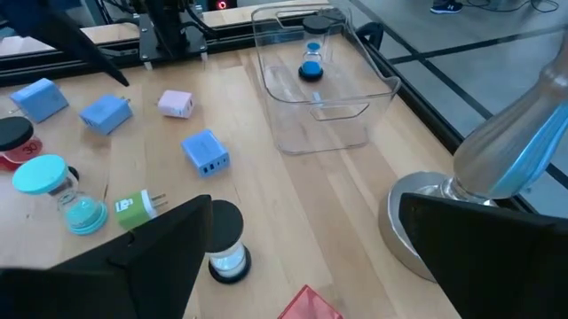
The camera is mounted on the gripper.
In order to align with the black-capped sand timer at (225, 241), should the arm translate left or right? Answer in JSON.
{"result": "left"}
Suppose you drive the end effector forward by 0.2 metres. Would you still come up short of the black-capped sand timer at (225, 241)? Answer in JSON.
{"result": false}
